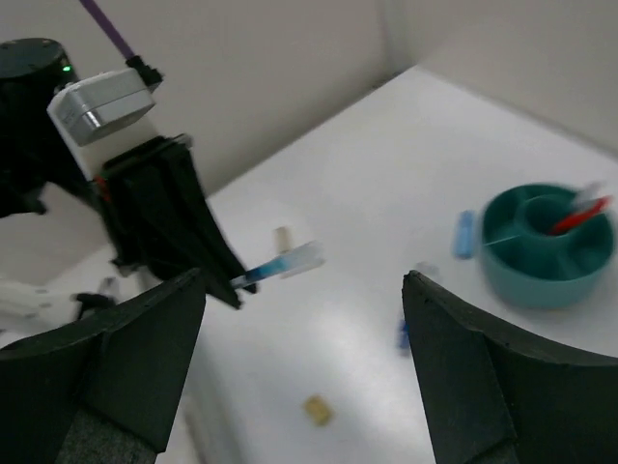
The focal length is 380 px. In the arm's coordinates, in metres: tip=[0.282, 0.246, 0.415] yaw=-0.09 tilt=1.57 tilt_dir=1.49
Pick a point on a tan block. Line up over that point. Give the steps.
Tan block: pixel (315, 409)
Going straight down, the gripper lands at: (389, 457)
Gap right in the picture ≈ -0.090 m
Gap up in the picture ≈ 0.057 m
Picture right, in the arm's axes = (cos(yaw), sin(yaw)) = (cos(-0.09), sin(-0.09)) = (0.996, -0.090)
Picture up, in the arm's axes = (-sin(yaw), cos(yaw)) = (0.090, 0.996)
Move = gap right × picture right + gap up × picture up = -0.090 × (0.996, -0.090) + 0.057 × (0.090, 0.996) = (-0.085, 0.065) m
Target = tip + move = (0.282, 0.246) + (-0.085, 0.065) = (0.197, 0.311) m
Distance to move = √((-0.085)² + 0.065²) = 0.107 m
Already lined up (within 0.02 m)? 0.107 ≥ 0.02, so no
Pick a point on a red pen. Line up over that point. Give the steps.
Red pen: pixel (576, 217)
Going straight down, the gripper lands at: (389, 457)
Gap right in the picture ≈ 0.243 m
Gap up in the picture ≈ 0.201 m
Picture right, in the arm's axes = (cos(yaw), sin(yaw)) = (cos(-0.09), sin(-0.09)) = (0.996, -0.090)
Picture up, in the arm's axes = (-sin(yaw), cos(yaw)) = (0.090, 0.996)
Move = gap right × picture right + gap up × picture up = 0.243 × (0.996, -0.090) + 0.201 × (0.090, 0.996) = (0.260, 0.178) m
Target = tip + move = (0.282, 0.246) + (0.260, 0.178) = (0.542, 0.424) m
Distance to move = √(0.260² + 0.178²) = 0.315 m
Already lined up (within 0.02 m)? 0.315 ≥ 0.02, so no
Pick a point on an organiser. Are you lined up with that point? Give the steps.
Organiser: pixel (540, 265)
Going straight down, the gripper lands at: (389, 457)
Gap right in the picture ≈ 0.213 m
Gap up in the picture ≈ 0.188 m
Picture right, in the arm's axes = (cos(yaw), sin(yaw)) = (cos(-0.09), sin(-0.09)) = (0.996, -0.090)
Picture up, in the arm's axes = (-sin(yaw), cos(yaw)) = (0.090, 0.996)
Move = gap right × picture right + gap up × picture up = 0.213 × (0.996, -0.090) + 0.188 × (0.090, 0.996) = (0.229, 0.168) m
Target = tip + move = (0.282, 0.246) + (0.229, 0.168) = (0.511, 0.414) m
Distance to move = √(0.229² + 0.168²) = 0.284 m
Lined up (within 0.02 m)? 0.284 ≥ 0.02, so no
